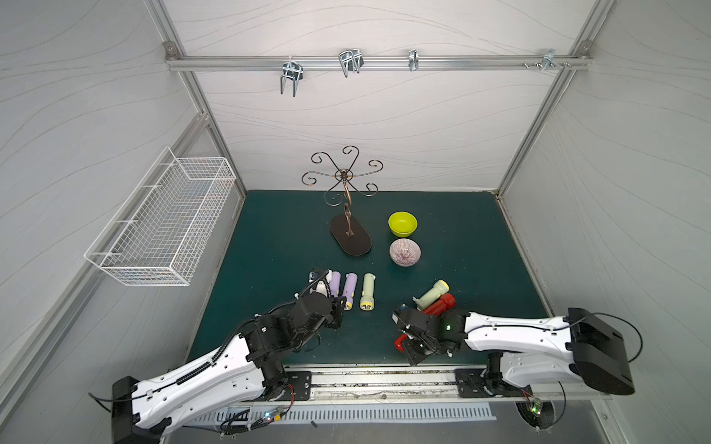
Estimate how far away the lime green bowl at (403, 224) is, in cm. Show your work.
True span ≈ 11.5 cm
Opposite edges: (389, 224), (417, 224)
Span in pixels = 417 - 389 = 28 px
Focal length ≈ 270 px
Depth = focal length * true span / span in pixels = 270 * 11.5 / 28 = 110.9 cm
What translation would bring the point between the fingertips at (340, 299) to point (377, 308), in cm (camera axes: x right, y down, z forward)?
11.0, 6.7, 12.4
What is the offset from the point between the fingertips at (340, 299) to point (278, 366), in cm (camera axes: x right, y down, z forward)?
-14.5, 14.1, -8.4
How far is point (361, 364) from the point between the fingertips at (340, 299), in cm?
22.4
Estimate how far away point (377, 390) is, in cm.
74.9
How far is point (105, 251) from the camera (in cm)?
56.8
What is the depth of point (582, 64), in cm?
80.7
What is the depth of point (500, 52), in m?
0.824
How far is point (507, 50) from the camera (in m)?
0.822
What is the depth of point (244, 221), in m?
1.149
